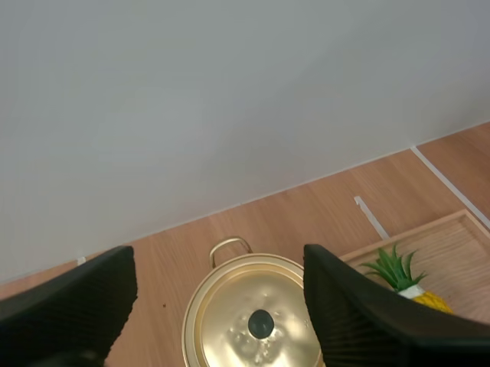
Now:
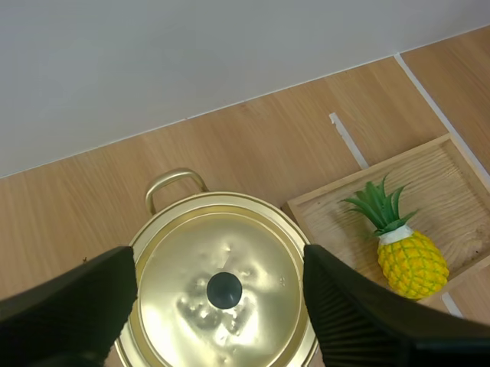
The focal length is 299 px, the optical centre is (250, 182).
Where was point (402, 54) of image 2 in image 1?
[418, 146]
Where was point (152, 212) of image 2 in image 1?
[213, 267]
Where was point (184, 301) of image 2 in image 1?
[231, 331]
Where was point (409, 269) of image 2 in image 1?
hidden
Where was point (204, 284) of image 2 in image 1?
[246, 318]
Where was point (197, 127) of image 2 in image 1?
[249, 209]
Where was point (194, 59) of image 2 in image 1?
[244, 164]
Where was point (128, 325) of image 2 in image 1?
[192, 345]
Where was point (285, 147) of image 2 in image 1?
[317, 223]
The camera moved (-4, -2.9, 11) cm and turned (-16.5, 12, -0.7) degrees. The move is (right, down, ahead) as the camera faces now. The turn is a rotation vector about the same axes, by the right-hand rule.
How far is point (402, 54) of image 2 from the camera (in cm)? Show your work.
In image 1: (418, 146)
Lens distortion: small
Without the rotation = (418, 146) rotated by (16.5, -12, 0.7) degrees = (353, 62)
Parallax in x = 353 - 402 = -49 px
Pixels from centre = 353 - 250 = 103 px
Depth = (focal length · move right - pixels from centre · move ahead) / parallax = (299 · (-4) - 103 · 11) / (-49) = (-1196 - 1133) / (-49) = -2329 / (-49) = 47.5 cm
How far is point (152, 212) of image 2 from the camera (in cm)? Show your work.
In image 1: (213, 267)
Lens distortion: small
Without the rotation = (213, 267) rotated by (16.5, -12, 0.7) degrees = (149, 179)
Parallax in y = 179 - 212 = -33 px
Pixels from centre = 179 - 182 = -3 px
Depth = (focal length · move down - pixels from centre · move ahead) / parallax = (299 · (-2.9) - (-3) · 11) / (-33) = (-867.1 - (-33)) / (-33) = -834.1 / (-33) = 25.3 cm
